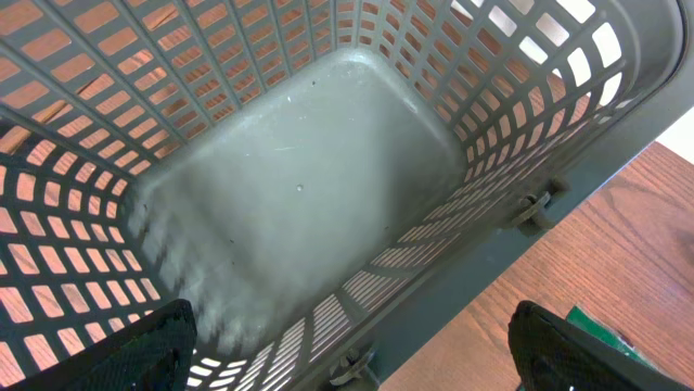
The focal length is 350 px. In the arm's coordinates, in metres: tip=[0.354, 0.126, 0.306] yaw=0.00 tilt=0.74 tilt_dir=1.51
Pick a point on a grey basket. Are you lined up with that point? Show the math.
Grey basket: at (293, 218)
Where the gripper would land, going straight down: (331, 304)
Error right in the image ≈ -0.044 m
Error up in the image ≈ 0.091 m
Image right, in the arm's axes = (cos(yaw), sin(yaw)) = (cos(0.00), sin(0.00)) = (1.000, 0.000)
Image up, in the arm's axes = (-sin(yaw), cos(yaw)) = (0.000, 1.000)
Move = error right * image right + error up * image up = -0.044 * (1.000, 0.000) + 0.091 * (0.000, 1.000) = (-0.044, 0.091) m
Target = tip + move = (0.354, 0.126) + (-0.044, 0.091) = (0.310, 0.217) m
Distance to move = sqrt((-0.044)^2 + 0.091^2) = 0.101 m
Lined up (within 0.02 m)? 0.101 >= 0.02, so no
